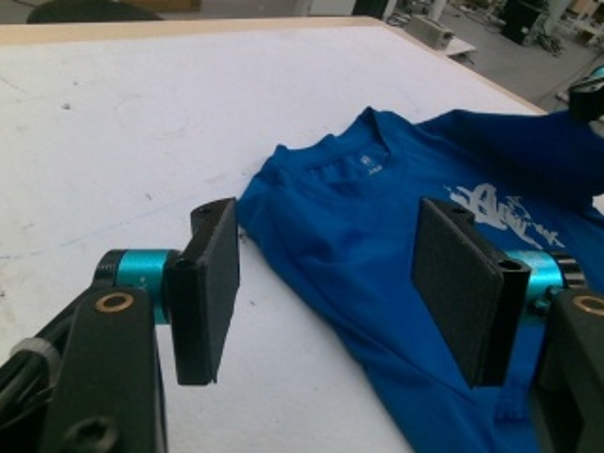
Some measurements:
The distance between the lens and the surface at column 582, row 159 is 332 mm.
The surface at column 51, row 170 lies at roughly 221 mm from the camera.
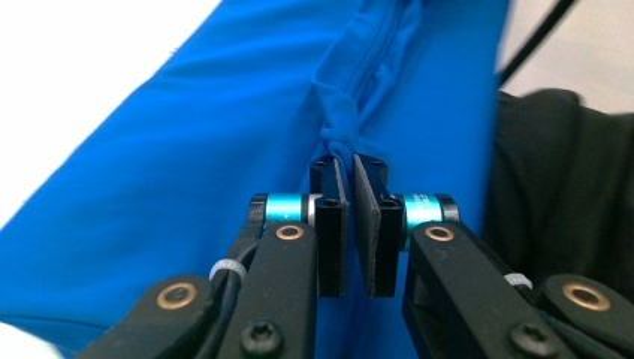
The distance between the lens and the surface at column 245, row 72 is 170 mm.
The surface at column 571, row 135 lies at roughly 305 mm from the camera.
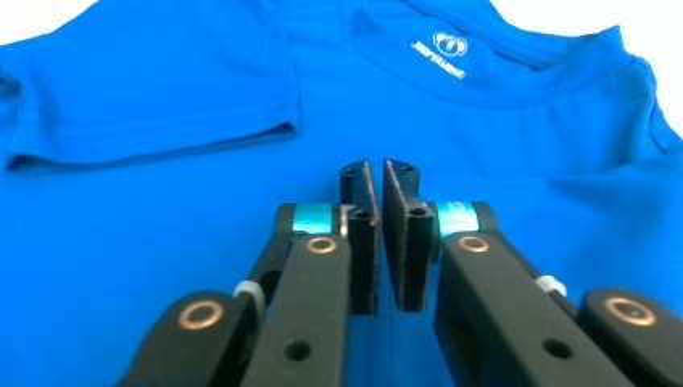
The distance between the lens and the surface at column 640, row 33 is 170 mm.
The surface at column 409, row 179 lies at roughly 98 mm from the camera.
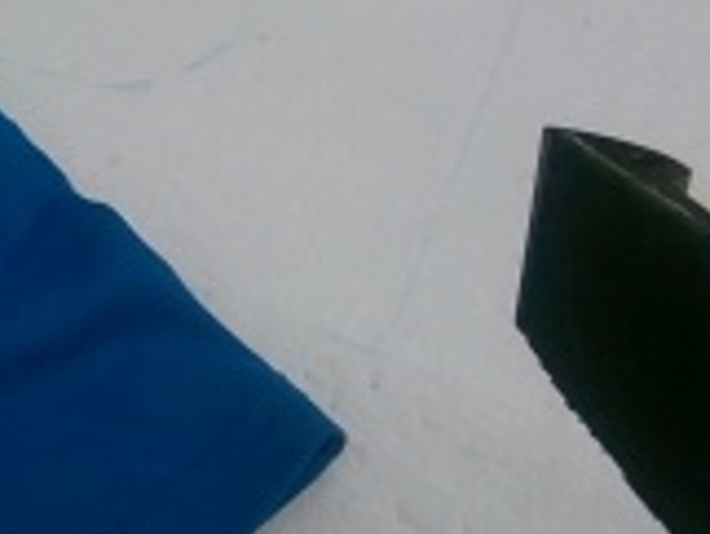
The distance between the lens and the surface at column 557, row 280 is 110 mm.
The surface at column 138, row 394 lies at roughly 196 mm from the camera.
